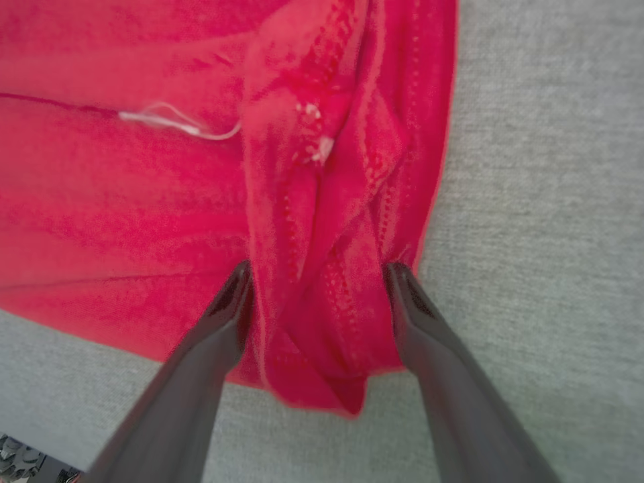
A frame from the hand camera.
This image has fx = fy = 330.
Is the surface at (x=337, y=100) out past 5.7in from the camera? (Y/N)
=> N
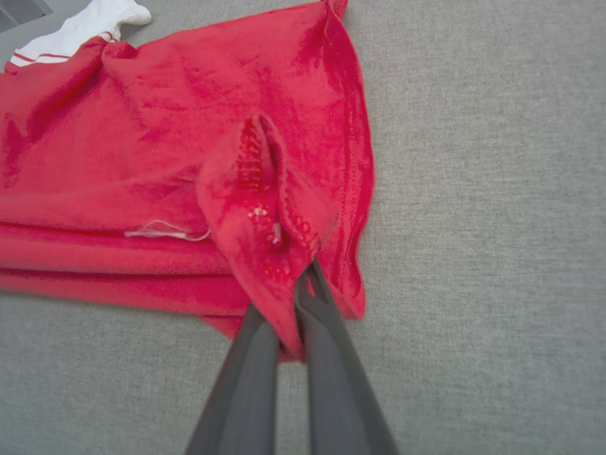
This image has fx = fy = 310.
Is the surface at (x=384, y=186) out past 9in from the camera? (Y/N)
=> N
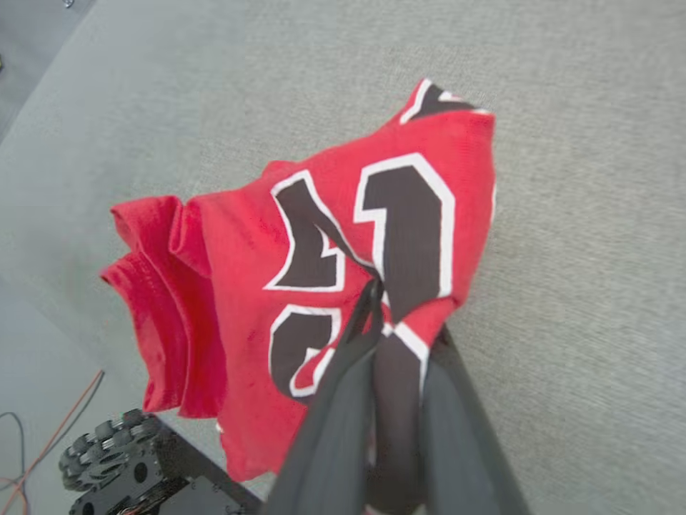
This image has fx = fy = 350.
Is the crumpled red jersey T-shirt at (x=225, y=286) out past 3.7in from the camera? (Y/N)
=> Y
